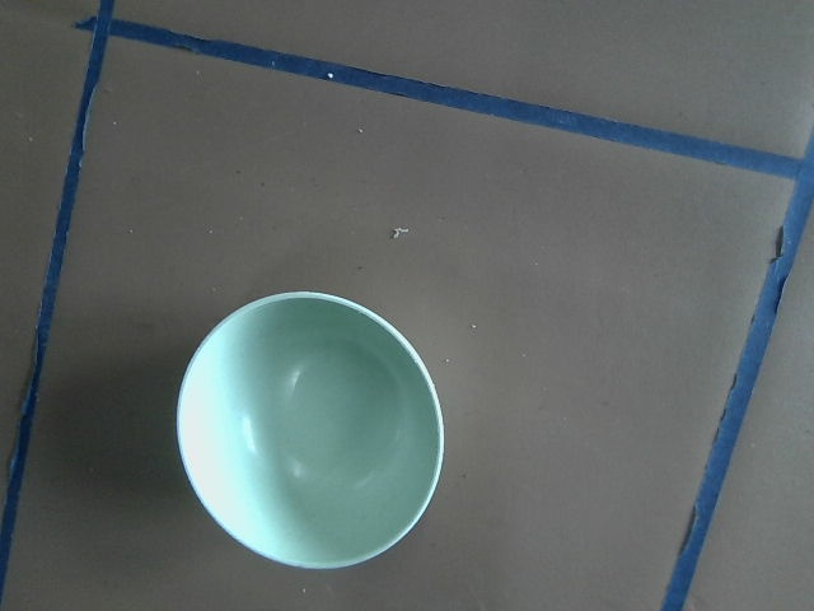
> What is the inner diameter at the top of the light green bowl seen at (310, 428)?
0.13 meters
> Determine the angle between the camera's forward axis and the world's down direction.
12 degrees
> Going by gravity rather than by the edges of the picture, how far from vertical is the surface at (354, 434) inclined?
88 degrees
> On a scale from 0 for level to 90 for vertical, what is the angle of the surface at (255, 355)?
56 degrees
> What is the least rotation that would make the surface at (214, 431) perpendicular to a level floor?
33 degrees
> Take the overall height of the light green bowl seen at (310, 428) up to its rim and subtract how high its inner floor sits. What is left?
0.04 meters
